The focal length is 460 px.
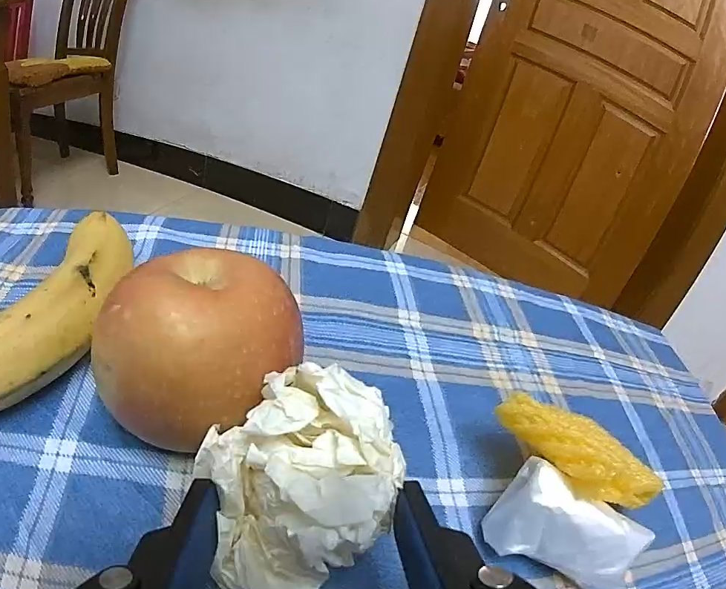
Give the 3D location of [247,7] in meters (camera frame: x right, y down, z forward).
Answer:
(-0.315, -0.903, 1.174)

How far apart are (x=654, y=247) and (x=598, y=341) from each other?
1213mm

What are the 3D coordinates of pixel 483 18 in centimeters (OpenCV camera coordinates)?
(42.6, -95.3, 131.4)

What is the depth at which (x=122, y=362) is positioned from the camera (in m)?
0.110

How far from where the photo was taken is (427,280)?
0.289m

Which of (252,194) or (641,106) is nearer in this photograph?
(641,106)

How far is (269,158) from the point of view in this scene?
4.664 ft

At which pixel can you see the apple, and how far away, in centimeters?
[195,344], 11.5 centimeters

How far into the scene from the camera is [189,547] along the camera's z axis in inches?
3.00

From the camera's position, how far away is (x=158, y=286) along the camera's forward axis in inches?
4.70

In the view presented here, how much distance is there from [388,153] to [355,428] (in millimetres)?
1252

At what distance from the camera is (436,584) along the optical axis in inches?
2.81

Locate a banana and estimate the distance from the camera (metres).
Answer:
(13, 344), 0.122 metres

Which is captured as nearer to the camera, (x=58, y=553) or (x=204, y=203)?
(x=58, y=553)

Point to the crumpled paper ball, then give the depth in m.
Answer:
(310, 485), 0.098 m

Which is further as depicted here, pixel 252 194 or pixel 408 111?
pixel 252 194

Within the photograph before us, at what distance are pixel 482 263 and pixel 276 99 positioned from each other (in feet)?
2.963

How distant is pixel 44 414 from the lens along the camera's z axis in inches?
5.31

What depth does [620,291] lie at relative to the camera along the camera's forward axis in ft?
4.523
